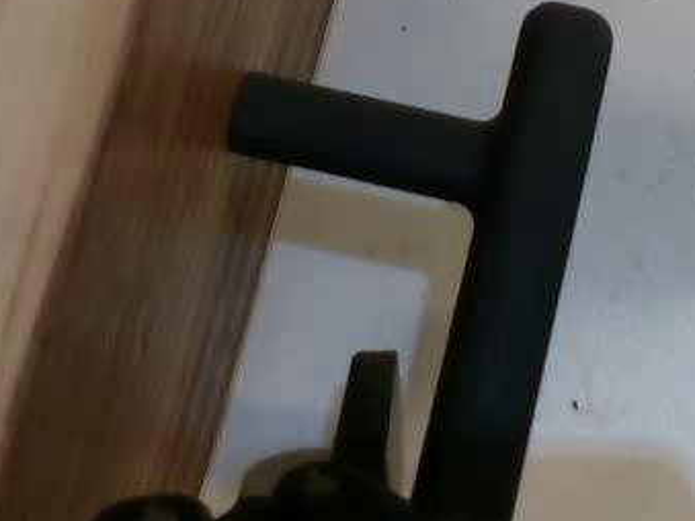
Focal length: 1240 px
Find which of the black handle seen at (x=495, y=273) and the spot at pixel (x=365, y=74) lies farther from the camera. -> The spot at pixel (x=365, y=74).
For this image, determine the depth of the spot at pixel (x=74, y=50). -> 0.128 metres from the camera.
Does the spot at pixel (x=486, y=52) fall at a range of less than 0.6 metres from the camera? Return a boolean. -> true
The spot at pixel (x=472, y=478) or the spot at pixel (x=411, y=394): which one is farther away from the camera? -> The spot at pixel (x=411, y=394), by depth.
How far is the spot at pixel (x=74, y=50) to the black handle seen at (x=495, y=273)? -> Somewhere around 0.064 metres.
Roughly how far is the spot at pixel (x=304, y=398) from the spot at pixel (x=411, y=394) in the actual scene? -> Estimated: 0.021 metres.
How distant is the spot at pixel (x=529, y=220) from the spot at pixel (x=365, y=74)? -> Somewhere around 0.107 metres.
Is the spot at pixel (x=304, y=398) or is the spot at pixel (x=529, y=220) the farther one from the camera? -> The spot at pixel (x=304, y=398) sits farther back.
